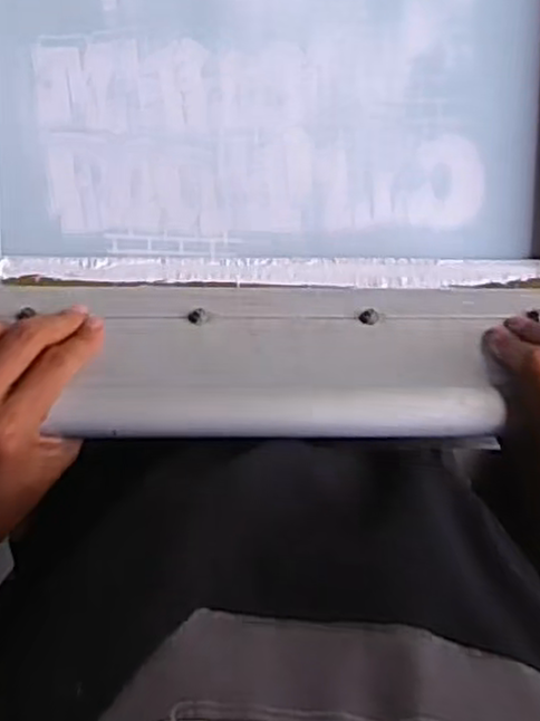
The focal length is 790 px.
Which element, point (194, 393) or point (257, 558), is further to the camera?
point (194, 393)

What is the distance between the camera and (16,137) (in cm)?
46.8

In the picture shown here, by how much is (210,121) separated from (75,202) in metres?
0.10

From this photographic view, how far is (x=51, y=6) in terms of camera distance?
1.480 feet

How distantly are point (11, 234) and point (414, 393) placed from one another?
0.854 feet

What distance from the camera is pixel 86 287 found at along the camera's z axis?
470 mm

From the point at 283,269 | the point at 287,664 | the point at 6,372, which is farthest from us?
the point at 283,269

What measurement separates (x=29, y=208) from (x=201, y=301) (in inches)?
4.98

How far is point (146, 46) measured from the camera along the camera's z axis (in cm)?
46.2

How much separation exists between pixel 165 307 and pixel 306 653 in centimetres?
22.2

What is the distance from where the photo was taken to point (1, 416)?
0.38 meters

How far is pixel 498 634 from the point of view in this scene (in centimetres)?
32.0

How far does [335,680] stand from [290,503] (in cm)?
11.4

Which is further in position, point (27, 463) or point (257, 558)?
point (27, 463)

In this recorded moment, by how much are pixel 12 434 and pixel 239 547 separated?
0.12 m

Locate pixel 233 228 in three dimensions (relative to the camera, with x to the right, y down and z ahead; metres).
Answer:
(-0.024, -0.085, 0.499)

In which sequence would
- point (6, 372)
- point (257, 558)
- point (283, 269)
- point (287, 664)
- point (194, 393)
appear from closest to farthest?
point (287, 664) → point (257, 558) → point (6, 372) → point (194, 393) → point (283, 269)

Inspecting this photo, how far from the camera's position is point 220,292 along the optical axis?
0.47 meters

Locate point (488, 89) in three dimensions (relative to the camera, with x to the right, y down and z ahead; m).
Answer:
(0.139, -0.174, 0.495)

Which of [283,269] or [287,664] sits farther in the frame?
[283,269]

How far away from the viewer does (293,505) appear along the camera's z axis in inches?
15.22

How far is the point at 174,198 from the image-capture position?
0.49 m

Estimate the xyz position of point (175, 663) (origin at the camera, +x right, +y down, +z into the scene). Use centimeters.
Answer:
(-3.2, 9.8, 28.0)
